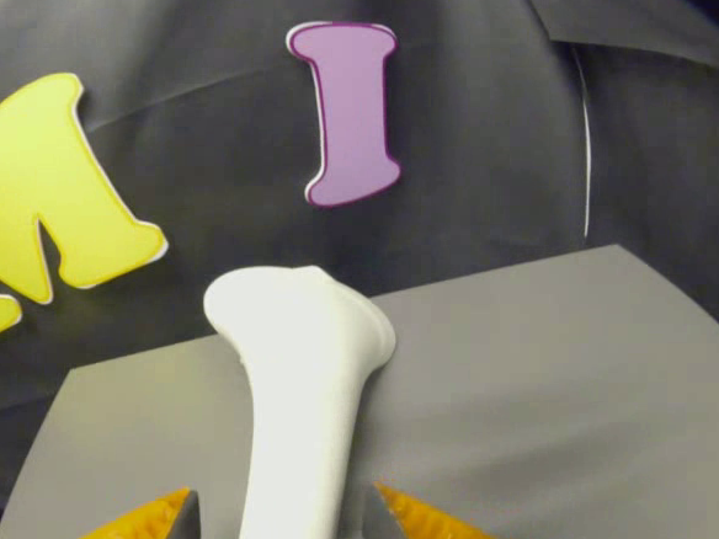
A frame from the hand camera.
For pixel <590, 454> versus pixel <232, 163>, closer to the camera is pixel <590, 454>.
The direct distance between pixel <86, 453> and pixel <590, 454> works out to thirty-three centimetres.
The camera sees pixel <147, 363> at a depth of thirty-one centimetres.
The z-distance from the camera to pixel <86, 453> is twenty-one centimetres.
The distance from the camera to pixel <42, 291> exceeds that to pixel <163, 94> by six centimetres.
